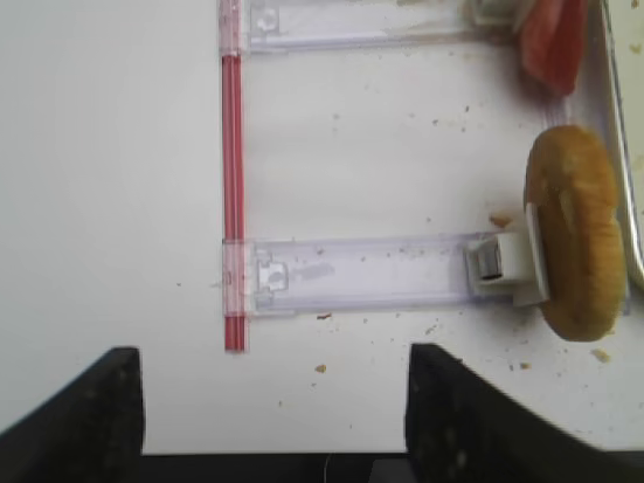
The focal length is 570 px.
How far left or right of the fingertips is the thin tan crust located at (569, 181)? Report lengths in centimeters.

Maybe 10.6 cm to the right.

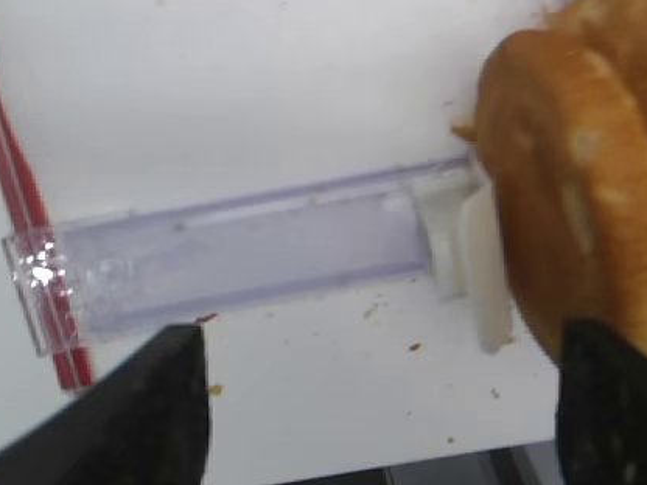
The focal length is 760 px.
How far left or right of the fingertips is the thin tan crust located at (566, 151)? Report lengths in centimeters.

Maybe 3.6 cm to the right.

